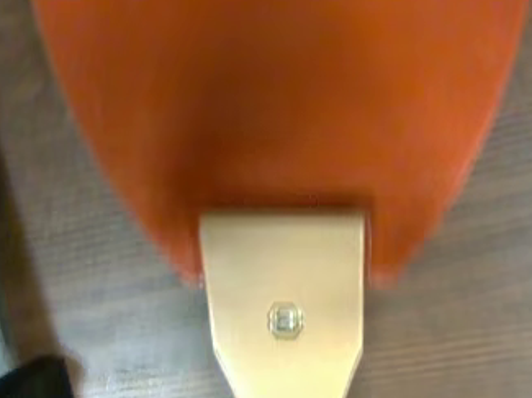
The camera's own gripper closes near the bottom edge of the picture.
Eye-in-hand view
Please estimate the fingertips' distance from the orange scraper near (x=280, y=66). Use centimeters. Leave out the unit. 6.1
